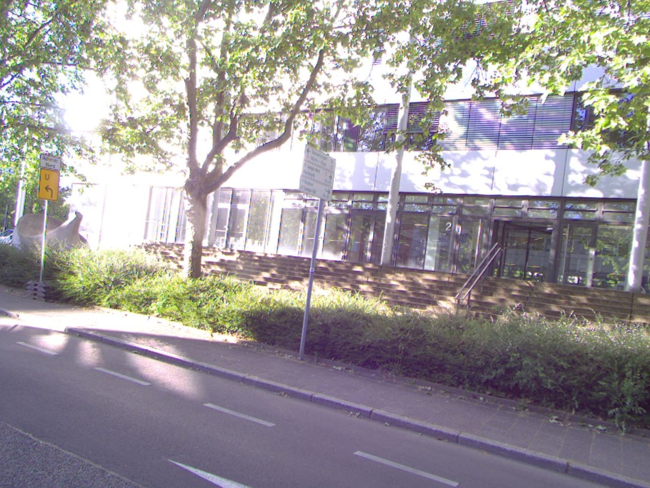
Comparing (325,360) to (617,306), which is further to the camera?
(617,306)

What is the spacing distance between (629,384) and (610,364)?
0.55 m

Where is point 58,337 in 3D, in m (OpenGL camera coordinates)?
(-4.69, -1.58, -8.97)

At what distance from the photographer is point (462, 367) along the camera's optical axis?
26.6 feet

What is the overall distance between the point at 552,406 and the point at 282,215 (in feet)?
64.6

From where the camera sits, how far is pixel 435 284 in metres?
16.6

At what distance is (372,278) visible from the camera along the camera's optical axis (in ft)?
57.1

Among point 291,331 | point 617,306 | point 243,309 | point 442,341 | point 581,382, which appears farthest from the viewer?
point 617,306

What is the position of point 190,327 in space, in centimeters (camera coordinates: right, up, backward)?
(-282, -168, -1076)

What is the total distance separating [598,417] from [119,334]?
26.1 ft

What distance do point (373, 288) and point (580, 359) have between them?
30.4 ft

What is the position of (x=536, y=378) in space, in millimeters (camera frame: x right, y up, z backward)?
(2969, -1830, -7404)

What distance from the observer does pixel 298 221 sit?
87.9 ft

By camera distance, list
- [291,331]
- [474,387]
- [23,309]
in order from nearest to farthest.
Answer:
[474,387] < [291,331] < [23,309]

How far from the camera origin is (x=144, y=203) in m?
30.6

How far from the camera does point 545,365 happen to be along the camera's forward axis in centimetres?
735

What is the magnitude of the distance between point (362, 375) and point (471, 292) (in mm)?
7901

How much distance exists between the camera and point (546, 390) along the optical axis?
745 cm

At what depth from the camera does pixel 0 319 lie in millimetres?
9953

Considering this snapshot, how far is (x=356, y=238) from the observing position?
3301 cm

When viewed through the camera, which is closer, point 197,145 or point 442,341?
point 442,341

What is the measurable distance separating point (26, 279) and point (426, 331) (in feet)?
35.0

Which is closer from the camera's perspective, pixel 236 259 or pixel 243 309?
pixel 243 309
